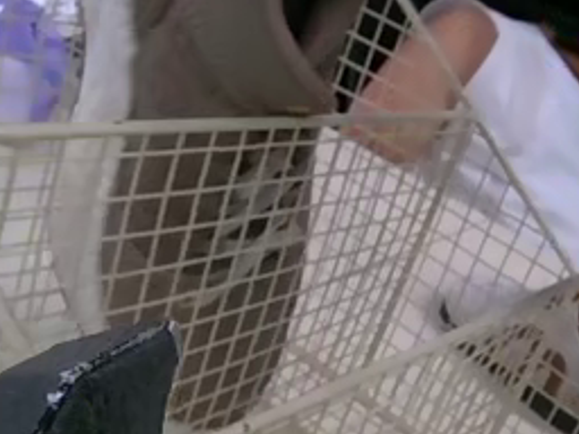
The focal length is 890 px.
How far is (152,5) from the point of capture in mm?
256

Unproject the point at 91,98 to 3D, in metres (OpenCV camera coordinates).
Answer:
(-0.055, -0.033, 0.264)

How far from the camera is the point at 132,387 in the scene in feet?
0.290

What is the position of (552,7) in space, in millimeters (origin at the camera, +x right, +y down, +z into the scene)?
(77, -61, 257)

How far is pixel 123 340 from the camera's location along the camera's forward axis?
0.090 meters

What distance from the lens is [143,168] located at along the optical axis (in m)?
0.262

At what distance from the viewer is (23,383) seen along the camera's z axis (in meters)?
0.077

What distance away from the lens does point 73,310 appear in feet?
0.916

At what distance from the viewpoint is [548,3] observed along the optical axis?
256mm

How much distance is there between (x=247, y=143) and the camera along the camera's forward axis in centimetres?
27.8

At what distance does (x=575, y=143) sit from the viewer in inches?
43.35

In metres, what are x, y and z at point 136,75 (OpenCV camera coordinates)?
(-0.042, -0.039, 0.262)

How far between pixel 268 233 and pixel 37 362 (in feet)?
0.756
